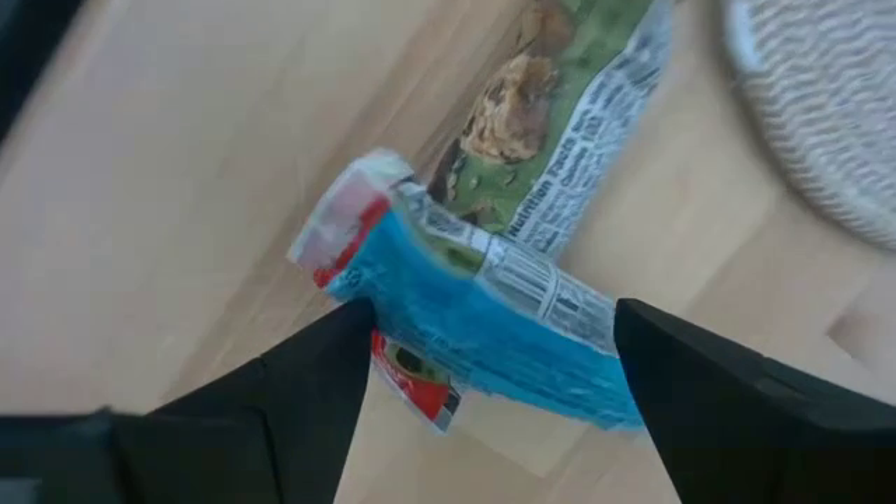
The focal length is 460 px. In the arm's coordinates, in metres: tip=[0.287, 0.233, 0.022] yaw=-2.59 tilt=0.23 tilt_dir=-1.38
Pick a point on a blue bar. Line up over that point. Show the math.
Blue bar: at (489, 343)
Where the gripper would land: (489, 326)
Error right in the picture ≈ -0.002 m
Error up in the picture ≈ -0.001 m
Picture right, in the arm's axes = (cos(yaw), sin(yaw)) = (cos(-2.59), sin(-2.59)) = (-0.852, -0.524)
Picture up, in the arm's axes = (-sin(yaw), cos(yaw)) = (0.524, -0.852)
Move = error right × picture right + error up × picture up = -0.002 × (-0.852, -0.524) + (-0.001) × (0.524, -0.852) = (0.001, 0.002) m
Target = tip + move = (0.287, 0.233) + (0.001, 0.002) = (0.288, 0.235) m
Distance to move = √(0.001² + 0.002²) = 0.002 m
Lined up already (within 0.02 m)? 0.002 < 0.02, so yes
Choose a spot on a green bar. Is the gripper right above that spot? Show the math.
Green bar: at (556, 130)
Where the gripper would land: (489, 326)
Error right in the picture ≈ 0.019 m
Error up in the picture ≈ 0.047 m
Picture right, in the arm's axes = (cos(yaw), sin(yaw)) = (cos(-2.59), sin(-2.59)) = (-0.852, -0.524)
Picture up, in the arm's axes = (-sin(yaw), cos(yaw)) = (0.524, -0.852)
Move = error right × picture right + error up × picture up = 0.019 × (-0.852, -0.524) + 0.047 × (0.524, -0.852) = (0.008, -0.050) m
Target = tip + move = (0.287, 0.233) + (0.008, -0.050) = (0.295, 0.183) m
Distance to move = √(0.008² + (-0.050)²) = 0.051 m
Lined up (within 0.02 m)? 0.051 ≥ 0.02, so no
